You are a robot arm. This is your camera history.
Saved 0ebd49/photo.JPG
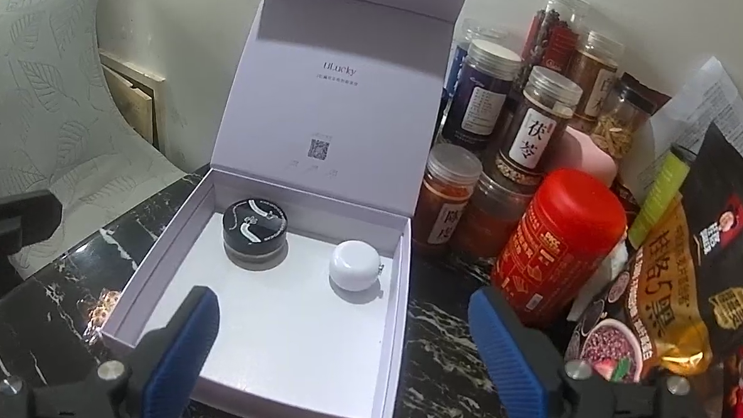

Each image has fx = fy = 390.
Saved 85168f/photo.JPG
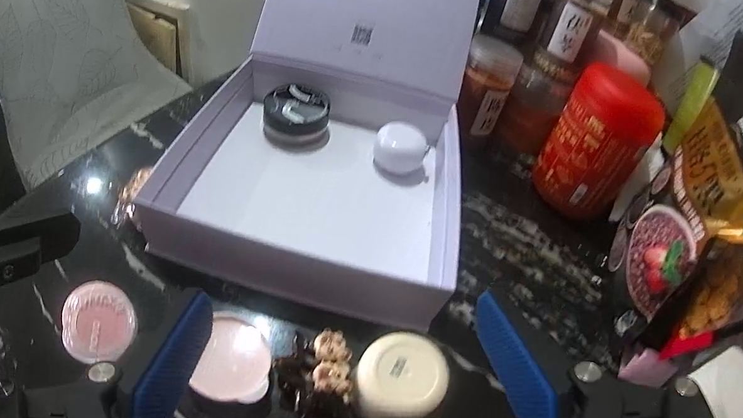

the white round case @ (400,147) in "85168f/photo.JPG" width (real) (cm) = 5
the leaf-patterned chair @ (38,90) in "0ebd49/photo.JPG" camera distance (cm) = 65
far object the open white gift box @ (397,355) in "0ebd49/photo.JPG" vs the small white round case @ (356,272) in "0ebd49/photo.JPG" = small white round case
